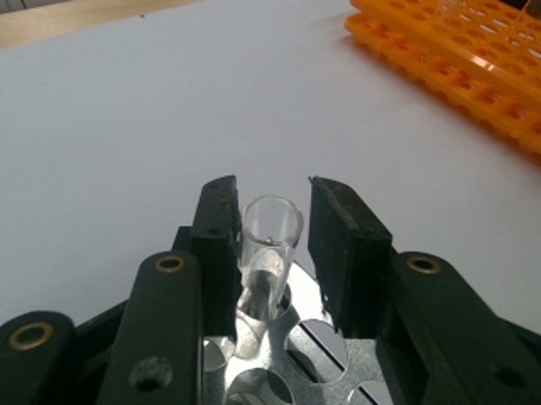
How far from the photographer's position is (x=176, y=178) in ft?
0.77

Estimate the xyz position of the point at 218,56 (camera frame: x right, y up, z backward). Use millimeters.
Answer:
(-47, 133, -331)

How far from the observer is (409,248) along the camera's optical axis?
0.763ft

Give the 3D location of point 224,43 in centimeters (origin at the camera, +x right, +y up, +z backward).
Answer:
(-4.5, 15.3, -34.7)

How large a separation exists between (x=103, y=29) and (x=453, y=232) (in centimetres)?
33.9

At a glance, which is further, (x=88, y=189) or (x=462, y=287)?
(x=88, y=189)

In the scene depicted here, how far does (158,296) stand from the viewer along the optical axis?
63 mm

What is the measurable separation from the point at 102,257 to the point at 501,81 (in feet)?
1.00

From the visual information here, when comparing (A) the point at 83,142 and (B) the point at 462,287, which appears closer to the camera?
(B) the point at 462,287

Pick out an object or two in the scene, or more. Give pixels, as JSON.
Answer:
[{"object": "clear tube", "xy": [271, 245]}]

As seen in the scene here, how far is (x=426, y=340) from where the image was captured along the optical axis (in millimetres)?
59

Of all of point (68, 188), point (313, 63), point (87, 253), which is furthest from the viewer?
point (313, 63)

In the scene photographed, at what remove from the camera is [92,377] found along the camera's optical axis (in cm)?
5.9

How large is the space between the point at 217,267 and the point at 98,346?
0.03m

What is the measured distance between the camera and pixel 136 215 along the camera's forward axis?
213 millimetres

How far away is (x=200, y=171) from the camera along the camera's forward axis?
0.24 metres

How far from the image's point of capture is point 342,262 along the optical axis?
8.3 cm

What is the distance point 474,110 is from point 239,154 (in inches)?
7.84
